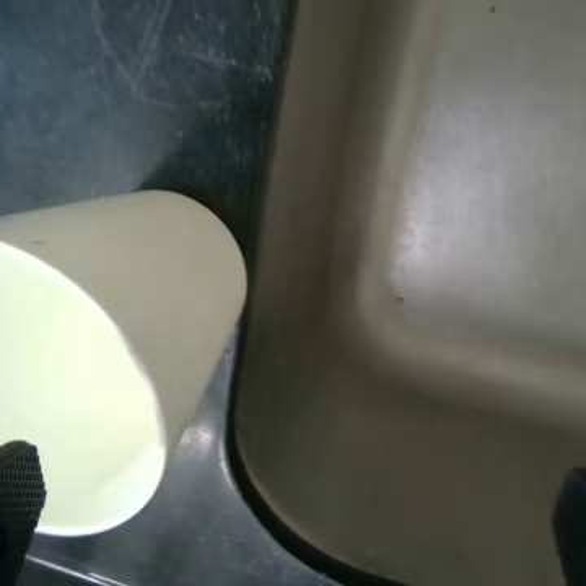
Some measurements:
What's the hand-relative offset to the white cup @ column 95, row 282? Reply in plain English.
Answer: To land the fingertips on the white cup @ column 95, row 282, translate the gripper 3.8 centimetres left, 3.2 centimetres up and 1.9 centimetres forward.
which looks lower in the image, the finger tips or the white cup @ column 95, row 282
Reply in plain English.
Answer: The finger tips are lower in the image.
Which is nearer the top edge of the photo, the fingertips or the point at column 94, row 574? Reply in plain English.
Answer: The fingertips are nearer the top of the photo than the point at column 94, row 574.
